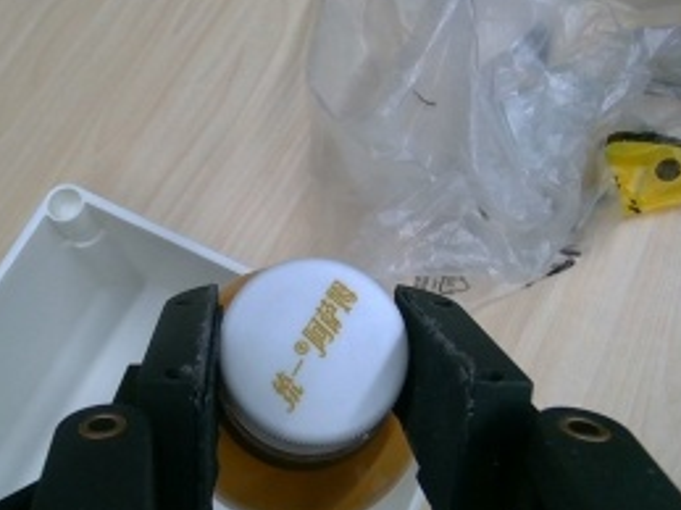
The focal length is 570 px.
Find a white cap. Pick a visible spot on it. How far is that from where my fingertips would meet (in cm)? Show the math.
Where the fingertips would meet: pixel (306, 335), depth ≈ 11.4 cm
White cap: pixel (314, 345), depth ≈ 9.2 cm
Ahead = object depth - fingertip depth = 9.2 - 11.4 = -2.2 cm
Right of the fingertips ≈ -0.1 cm
Down from the fingertips ≈ 0.0 cm
Straight-line distance = sqrt(ahead^2 + right^2 + down^2) = sqrt((-2.2)^2 + (-0.1)^2 + 0.0^2) = 2.2 cm
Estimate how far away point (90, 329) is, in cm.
32.0
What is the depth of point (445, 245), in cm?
27.4
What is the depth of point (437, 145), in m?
0.272
